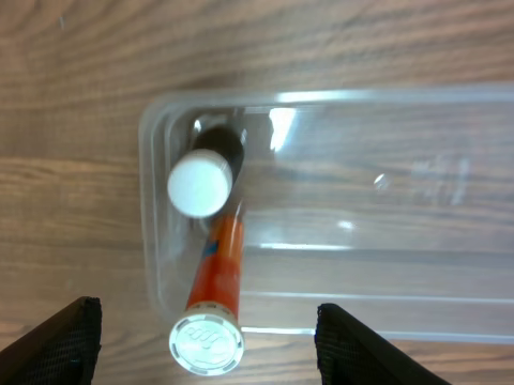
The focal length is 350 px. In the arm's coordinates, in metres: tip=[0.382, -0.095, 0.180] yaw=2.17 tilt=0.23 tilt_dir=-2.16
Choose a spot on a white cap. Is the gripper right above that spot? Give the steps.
White cap: pixel (199, 182)
Going straight down, the gripper lands at: (226, 179)
Offset right in the picture ~ -0.009 m
Offset up in the picture ~ 0.022 m
Picture right, in the arm's axes = (cos(yaw), sin(yaw)) = (cos(2.17), sin(2.17)) = (-0.564, 0.826)
Picture up, in the arm's axes = (-sin(yaw), cos(yaw)) = (-0.826, -0.564)
Move = offset right * picture right + offset up * picture up = -0.009 * (-0.564, 0.826) + 0.022 * (-0.826, -0.564) = (-0.013, -0.020) m
Goal = tip + move = (0.382, -0.095) + (-0.013, -0.020) = (0.369, -0.115) m
Length of the move = sqrt((-0.013)**2 + (-0.020)**2) = 0.024 m
Lined up (within 0.02 m)? 0.024 >= 0.02, so no
